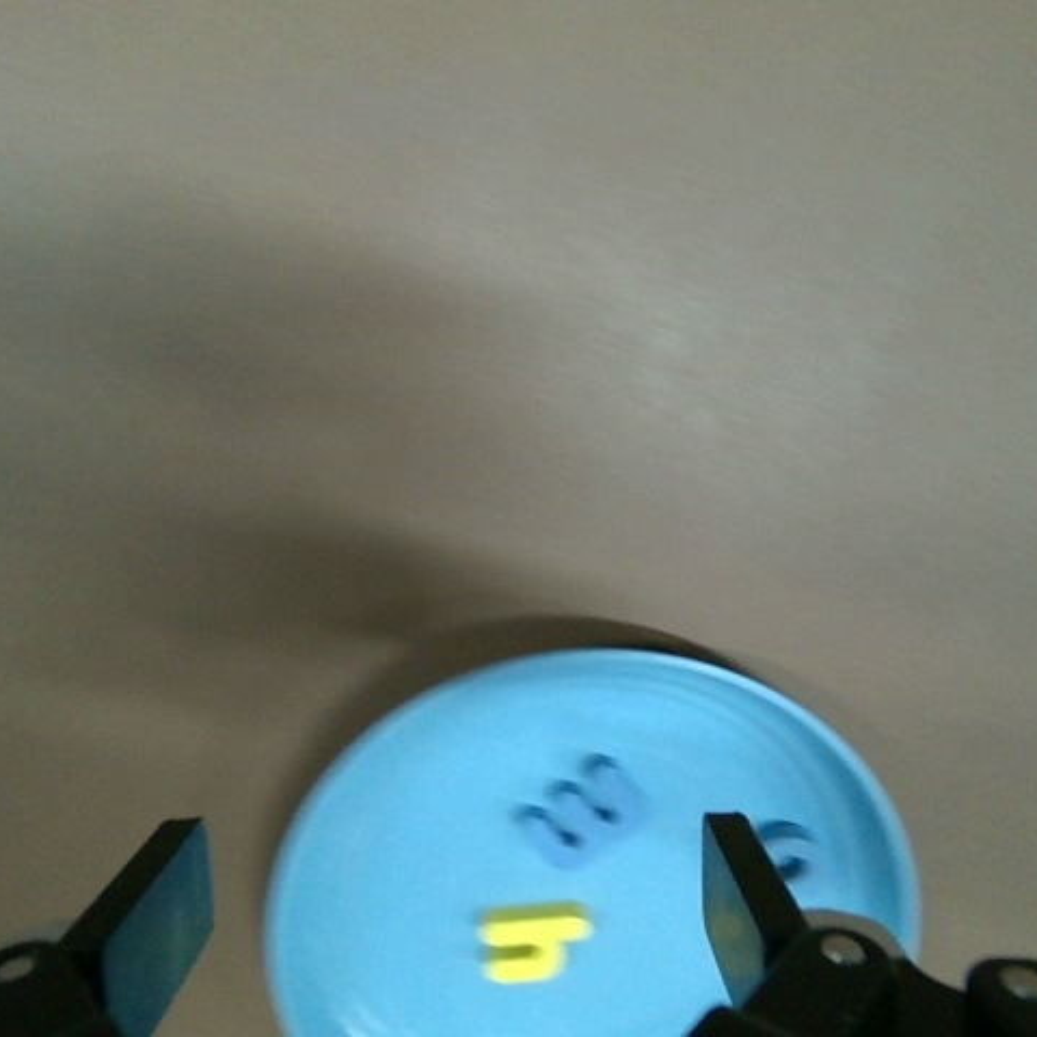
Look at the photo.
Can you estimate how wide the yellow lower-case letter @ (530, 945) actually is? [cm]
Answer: 3.3 centimeters
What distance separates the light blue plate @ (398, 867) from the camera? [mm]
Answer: 263 millimeters
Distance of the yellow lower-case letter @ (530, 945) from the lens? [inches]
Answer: 10.6 inches
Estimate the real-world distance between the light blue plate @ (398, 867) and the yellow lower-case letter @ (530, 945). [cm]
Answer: 5.1 centimeters
